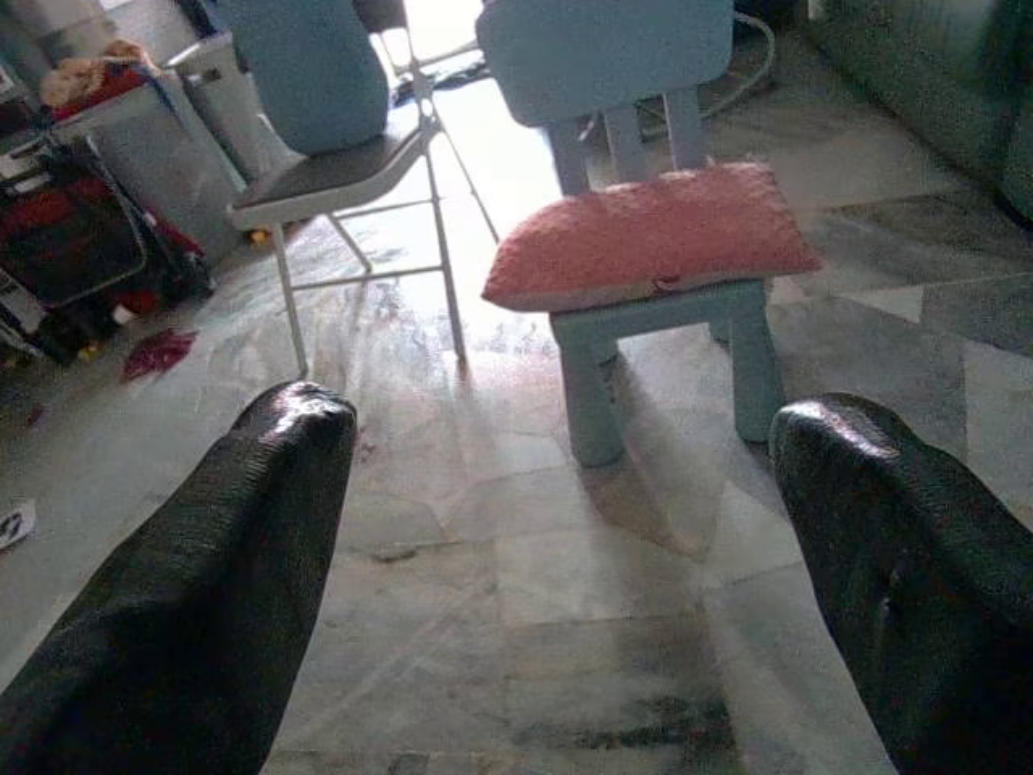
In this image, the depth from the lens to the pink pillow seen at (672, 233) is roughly 853 millimetres.
